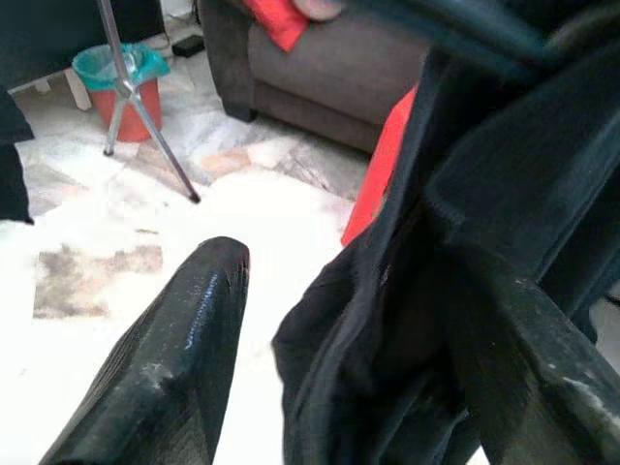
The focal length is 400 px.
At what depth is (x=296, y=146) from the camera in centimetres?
138.5

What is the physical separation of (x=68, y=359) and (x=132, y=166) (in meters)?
0.633

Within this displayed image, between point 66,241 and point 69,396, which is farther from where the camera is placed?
point 66,241

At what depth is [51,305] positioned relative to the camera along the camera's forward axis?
0.869 metres

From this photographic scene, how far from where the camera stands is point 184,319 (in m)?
0.062

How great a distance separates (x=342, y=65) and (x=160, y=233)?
28.07 inches

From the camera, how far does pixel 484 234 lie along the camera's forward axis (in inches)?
3.36

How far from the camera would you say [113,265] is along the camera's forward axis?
37.63 inches

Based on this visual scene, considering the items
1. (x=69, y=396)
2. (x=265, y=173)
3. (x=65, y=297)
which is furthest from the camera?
(x=265, y=173)

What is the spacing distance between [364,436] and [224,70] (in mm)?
1398

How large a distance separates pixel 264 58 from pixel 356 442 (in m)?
1.281

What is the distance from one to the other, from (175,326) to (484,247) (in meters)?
0.065

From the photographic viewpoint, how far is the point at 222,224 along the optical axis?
1092 millimetres

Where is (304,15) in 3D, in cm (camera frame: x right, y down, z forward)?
(-2.9, -63.6, 114.8)

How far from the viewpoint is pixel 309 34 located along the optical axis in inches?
45.90

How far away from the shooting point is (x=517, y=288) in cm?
6.9

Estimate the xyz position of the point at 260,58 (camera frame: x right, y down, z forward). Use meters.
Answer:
(-0.172, -0.547, 1.233)

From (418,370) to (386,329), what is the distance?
0.014 meters

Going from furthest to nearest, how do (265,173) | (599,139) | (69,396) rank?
(265,173) → (69,396) → (599,139)

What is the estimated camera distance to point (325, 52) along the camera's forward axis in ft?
3.806

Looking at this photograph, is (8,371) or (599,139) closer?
(599,139)

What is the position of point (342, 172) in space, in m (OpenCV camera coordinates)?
(0.094, -0.197, 1.320)

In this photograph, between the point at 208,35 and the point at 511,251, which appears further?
the point at 208,35
